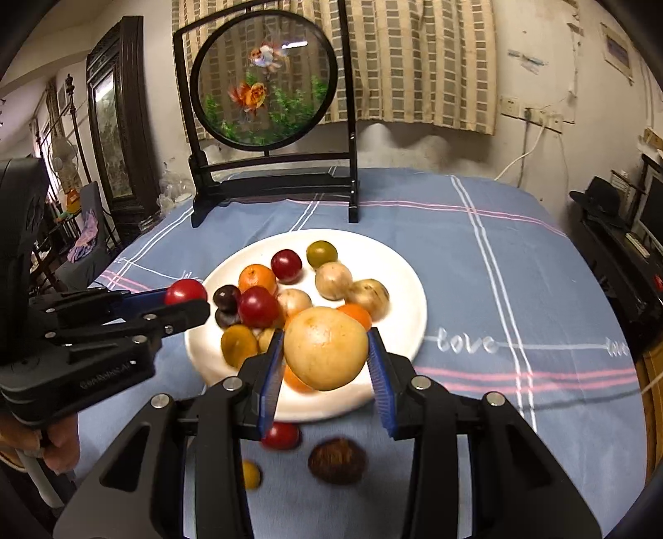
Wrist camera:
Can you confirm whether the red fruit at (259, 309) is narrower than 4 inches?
Yes
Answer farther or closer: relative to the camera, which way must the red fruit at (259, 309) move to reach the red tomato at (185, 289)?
closer
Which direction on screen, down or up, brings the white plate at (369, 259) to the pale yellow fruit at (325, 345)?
down
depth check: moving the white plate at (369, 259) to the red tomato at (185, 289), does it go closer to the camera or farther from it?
closer
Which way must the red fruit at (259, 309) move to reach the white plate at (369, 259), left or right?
right
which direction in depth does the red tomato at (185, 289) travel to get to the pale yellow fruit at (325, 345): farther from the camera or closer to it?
closer
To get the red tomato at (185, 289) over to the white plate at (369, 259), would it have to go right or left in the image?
right
